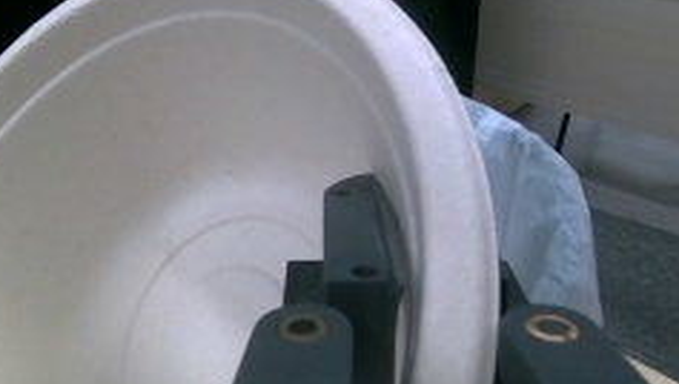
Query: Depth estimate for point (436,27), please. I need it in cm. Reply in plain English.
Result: From the viewpoint of this photo, point (436,27) is 132 centimeters away.
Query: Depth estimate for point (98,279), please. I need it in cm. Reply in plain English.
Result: From the viewpoint of this photo, point (98,279) is 19 centimeters away.
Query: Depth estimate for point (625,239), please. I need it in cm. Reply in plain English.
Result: From the viewpoint of this photo, point (625,239) is 166 centimeters away.
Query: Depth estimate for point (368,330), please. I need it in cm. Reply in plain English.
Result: From the viewpoint of this photo, point (368,330) is 8 centimeters away.
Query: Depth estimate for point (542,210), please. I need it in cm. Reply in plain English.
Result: From the viewpoint of this photo, point (542,210) is 24 centimeters away.
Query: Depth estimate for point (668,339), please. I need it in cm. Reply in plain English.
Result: From the viewpoint of this photo, point (668,339) is 136 centimeters away.
